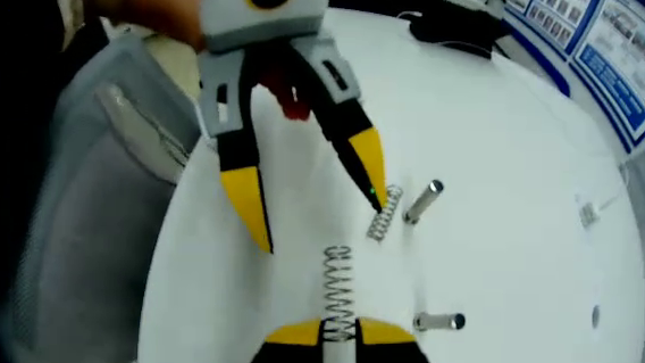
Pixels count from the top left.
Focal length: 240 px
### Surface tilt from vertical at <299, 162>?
90 degrees

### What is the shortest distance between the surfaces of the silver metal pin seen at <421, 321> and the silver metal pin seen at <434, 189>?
3 in

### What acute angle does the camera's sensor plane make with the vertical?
58 degrees

